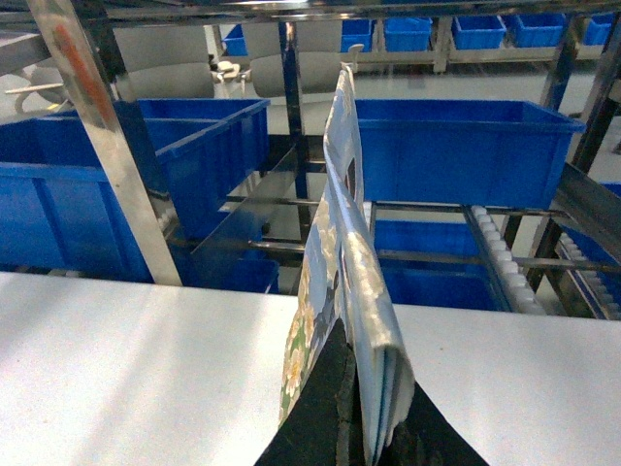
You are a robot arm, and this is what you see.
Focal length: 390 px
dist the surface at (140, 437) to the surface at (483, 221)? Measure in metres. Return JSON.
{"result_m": 0.656}
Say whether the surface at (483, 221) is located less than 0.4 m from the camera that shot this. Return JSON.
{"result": false}
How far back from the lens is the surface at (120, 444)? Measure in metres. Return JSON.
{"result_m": 0.334}
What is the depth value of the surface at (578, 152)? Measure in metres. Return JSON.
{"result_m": 0.962}
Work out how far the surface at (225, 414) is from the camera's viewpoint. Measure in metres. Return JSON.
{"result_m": 0.349}
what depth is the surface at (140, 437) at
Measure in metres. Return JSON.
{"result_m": 0.338}
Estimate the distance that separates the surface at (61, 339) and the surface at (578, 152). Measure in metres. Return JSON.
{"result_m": 1.131}
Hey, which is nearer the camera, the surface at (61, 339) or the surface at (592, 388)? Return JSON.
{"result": "surface at (592, 388)"}
